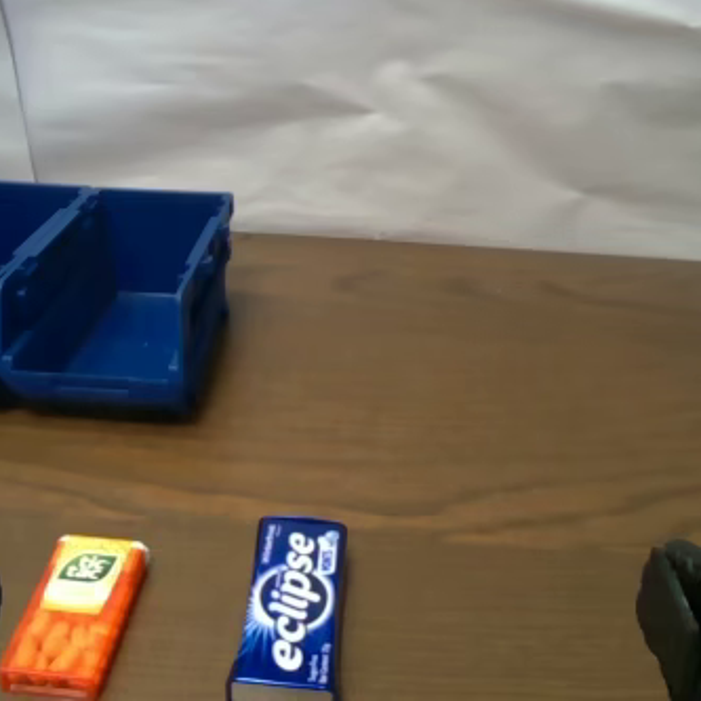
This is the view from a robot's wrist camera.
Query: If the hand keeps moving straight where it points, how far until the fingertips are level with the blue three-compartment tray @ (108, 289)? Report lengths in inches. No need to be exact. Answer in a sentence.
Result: The axial distance from the jaws to the blue three-compartment tray @ (108, 289) is 14 in.
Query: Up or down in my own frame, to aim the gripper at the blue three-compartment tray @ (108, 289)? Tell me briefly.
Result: Shift down.
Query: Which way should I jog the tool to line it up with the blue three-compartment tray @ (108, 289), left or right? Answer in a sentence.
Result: In the photo, the blue three-compartment tray @ (108, 289) is found to the left of the gripper.
